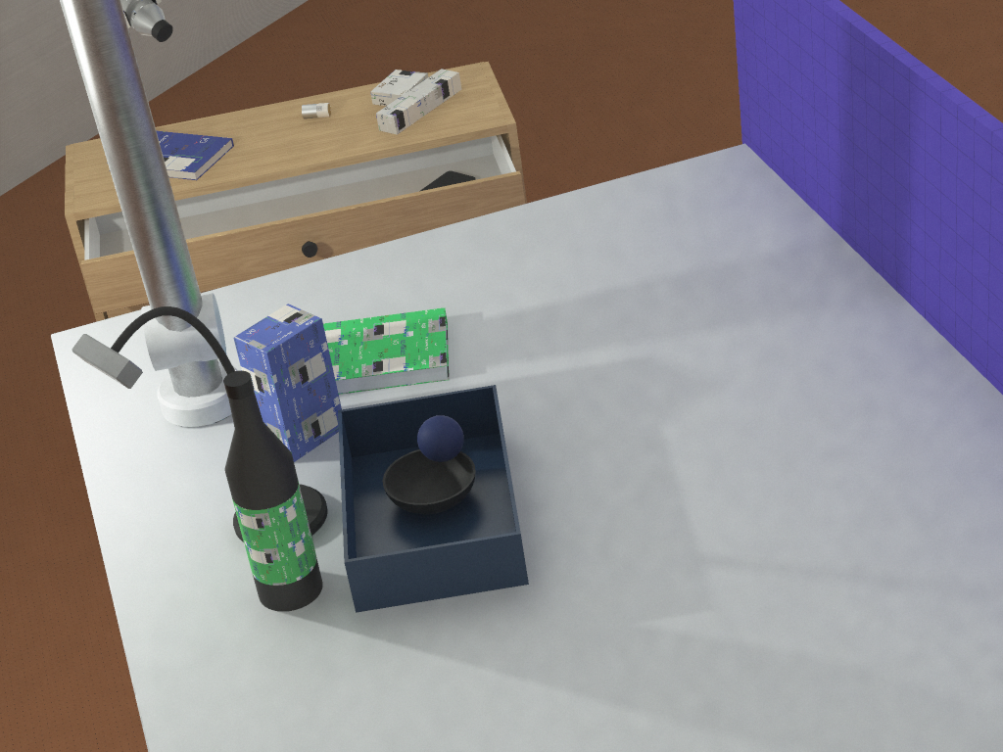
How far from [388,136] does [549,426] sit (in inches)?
44.76

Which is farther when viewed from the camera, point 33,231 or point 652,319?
point 33,231

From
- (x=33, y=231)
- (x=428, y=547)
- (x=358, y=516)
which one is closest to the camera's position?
(x=428, y=547)

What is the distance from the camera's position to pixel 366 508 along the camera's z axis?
2285 millimetres

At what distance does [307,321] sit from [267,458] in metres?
0.335

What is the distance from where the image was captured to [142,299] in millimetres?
3223

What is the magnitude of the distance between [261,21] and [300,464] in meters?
3.259

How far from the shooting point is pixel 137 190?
7.466 feet

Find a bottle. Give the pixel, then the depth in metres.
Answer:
[147,19], 2.716 metres

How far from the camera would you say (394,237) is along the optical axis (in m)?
3.249

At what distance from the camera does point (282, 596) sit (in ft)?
7.014

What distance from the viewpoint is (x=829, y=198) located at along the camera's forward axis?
2670 mm

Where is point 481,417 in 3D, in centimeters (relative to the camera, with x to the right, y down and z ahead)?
(-2.5, 5.3, 236.1)

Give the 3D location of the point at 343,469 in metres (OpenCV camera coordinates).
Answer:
(-0.189, 0.112, 2.235)

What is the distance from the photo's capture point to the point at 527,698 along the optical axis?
198.3 centimetres

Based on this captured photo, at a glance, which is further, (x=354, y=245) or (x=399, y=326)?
(x=354, y=245)

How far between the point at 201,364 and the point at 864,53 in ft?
3.128

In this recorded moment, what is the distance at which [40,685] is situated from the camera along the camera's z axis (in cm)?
319.9
